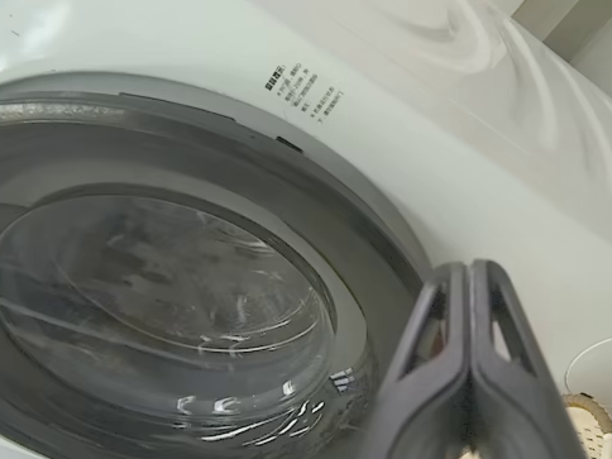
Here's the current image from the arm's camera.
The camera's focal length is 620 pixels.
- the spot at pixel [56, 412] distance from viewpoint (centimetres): 66
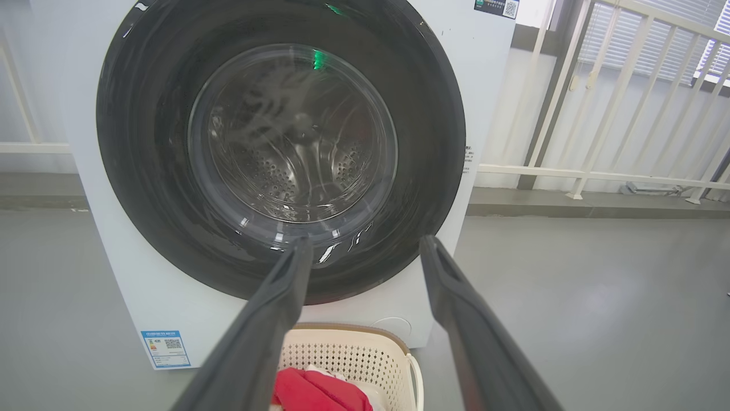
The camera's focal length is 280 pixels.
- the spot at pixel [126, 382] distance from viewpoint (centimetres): 52
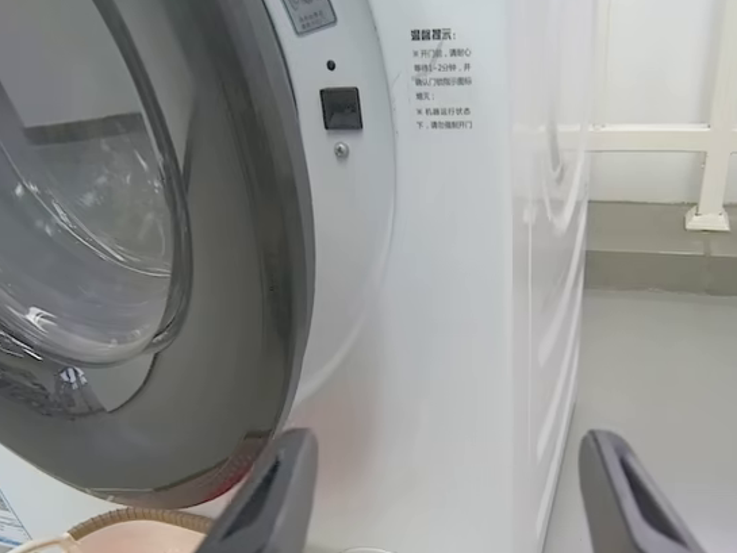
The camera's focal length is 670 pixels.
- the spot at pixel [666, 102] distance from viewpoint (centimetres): 109
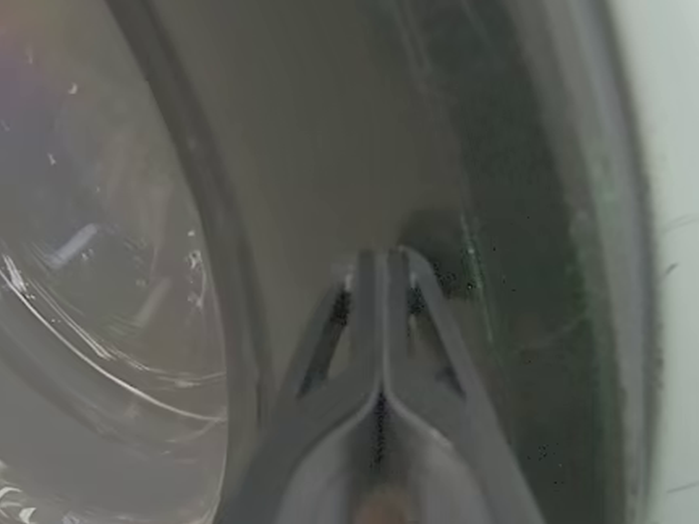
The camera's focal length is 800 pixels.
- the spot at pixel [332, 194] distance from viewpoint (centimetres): 12
